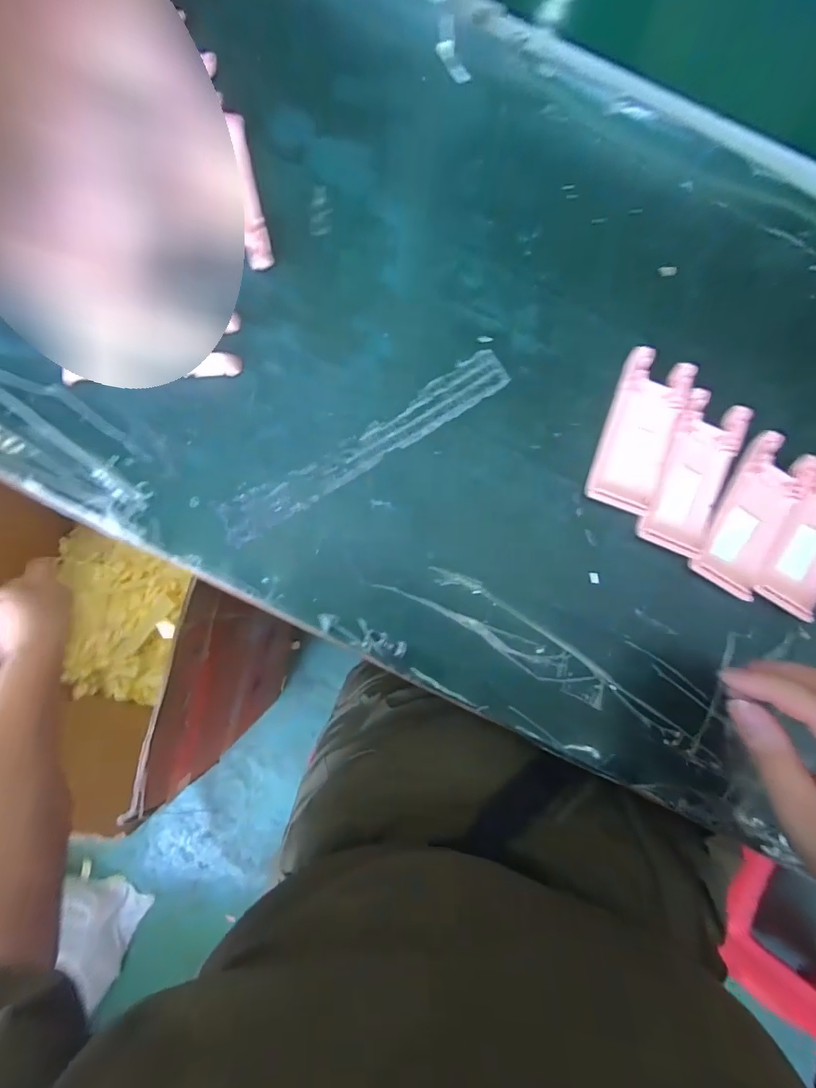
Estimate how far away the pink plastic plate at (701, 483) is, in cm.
30.0
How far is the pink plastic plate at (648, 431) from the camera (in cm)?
30.2
